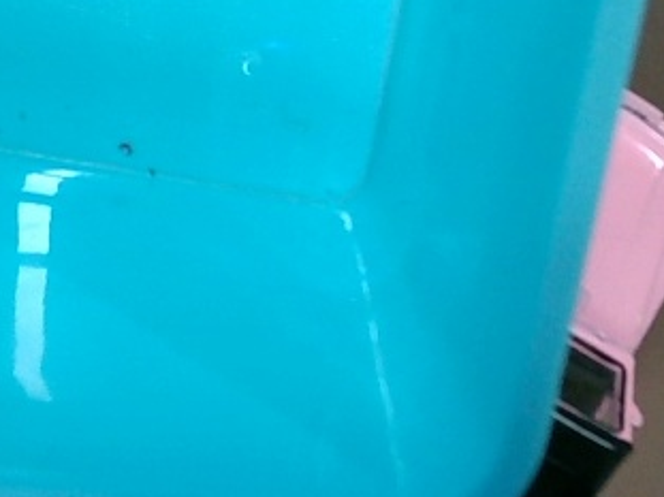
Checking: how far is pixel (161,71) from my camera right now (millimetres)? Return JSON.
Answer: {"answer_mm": 158}
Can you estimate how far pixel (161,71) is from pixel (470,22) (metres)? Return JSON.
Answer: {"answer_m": 0.061}
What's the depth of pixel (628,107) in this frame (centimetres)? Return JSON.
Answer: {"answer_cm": 13.7}
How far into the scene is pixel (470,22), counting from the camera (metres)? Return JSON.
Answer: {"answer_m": 0.131}
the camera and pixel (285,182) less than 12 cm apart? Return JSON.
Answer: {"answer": false}
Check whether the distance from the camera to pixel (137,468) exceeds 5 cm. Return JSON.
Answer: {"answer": true}
